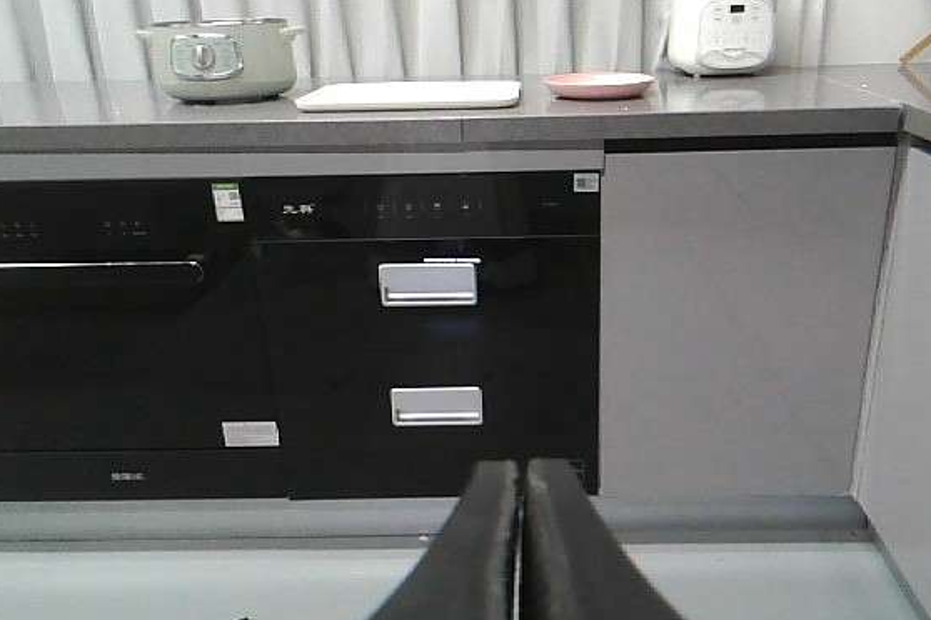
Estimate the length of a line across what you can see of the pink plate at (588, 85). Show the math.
Actual size ≈ 17.5 cm
Opposite edges: (548, 85), (649, 85)
Size in pixels = 649 − 548 = 101 px
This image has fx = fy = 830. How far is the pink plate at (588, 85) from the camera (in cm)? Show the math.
Depth = focal length × actual size ÷ size in pixels = 830 × 17.5 ÷ 101 = 143.8 cm
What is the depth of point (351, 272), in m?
1.400
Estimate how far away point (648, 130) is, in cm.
128.7
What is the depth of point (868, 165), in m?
1.306
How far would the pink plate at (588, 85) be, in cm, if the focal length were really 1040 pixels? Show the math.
Depth = focal length × actual size ÷ size in pixels = 1040 × 17.5 ÷ 101 = 180.2 cm
